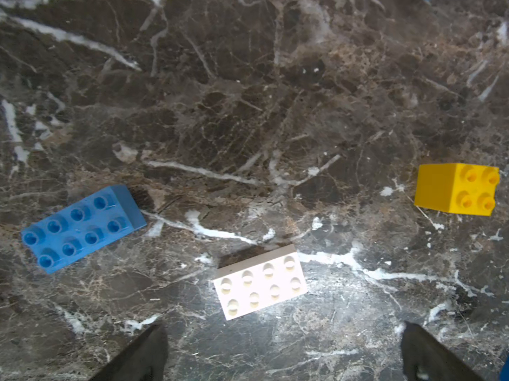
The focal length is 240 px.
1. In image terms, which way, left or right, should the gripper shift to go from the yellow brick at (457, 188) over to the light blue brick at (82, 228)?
left
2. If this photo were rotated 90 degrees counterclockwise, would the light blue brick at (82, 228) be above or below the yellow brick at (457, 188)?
below
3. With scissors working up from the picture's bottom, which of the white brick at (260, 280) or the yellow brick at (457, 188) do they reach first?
the white brick
